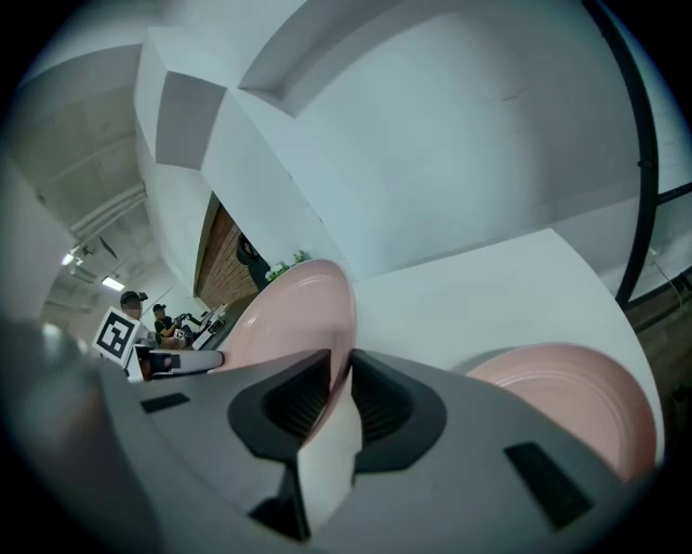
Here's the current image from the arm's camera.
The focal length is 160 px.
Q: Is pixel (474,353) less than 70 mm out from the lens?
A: no
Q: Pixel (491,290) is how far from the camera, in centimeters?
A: around 22.1 cm
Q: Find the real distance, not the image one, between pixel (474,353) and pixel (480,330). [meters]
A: around 0.037 m
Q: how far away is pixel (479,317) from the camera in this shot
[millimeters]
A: around 204 mm
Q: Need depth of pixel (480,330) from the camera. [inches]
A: around 7.4 in
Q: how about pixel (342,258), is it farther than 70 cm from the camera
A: no
